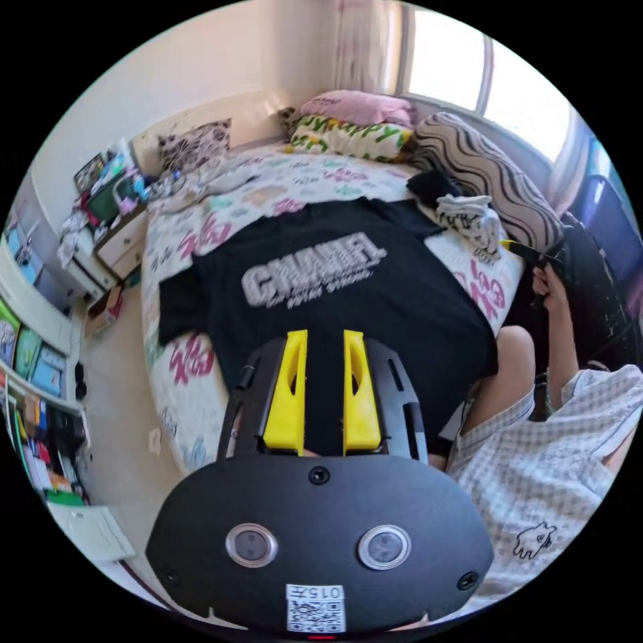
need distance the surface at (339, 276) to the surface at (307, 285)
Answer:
7.1cm.
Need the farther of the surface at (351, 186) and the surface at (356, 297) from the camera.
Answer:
The surface at (351, 186).
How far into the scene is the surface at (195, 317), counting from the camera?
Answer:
35.3cm.
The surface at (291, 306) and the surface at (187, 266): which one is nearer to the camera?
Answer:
The surface at (291, 306).
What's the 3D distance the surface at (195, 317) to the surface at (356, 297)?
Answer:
34.8cm.
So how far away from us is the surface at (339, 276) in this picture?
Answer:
39.1cm.
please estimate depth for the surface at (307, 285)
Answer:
38.1cm.
